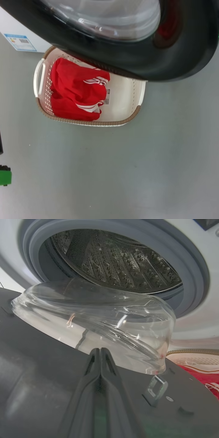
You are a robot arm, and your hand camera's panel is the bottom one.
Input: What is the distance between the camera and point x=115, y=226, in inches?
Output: 5.7 inches.
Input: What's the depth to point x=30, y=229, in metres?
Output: 0.178 metres.
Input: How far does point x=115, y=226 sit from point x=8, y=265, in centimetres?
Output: 26.3 centimetres.
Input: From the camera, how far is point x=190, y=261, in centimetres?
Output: 17.2 centimetres.
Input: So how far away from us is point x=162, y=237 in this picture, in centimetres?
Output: 14.8 centimetres.
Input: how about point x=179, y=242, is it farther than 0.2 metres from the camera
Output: No.
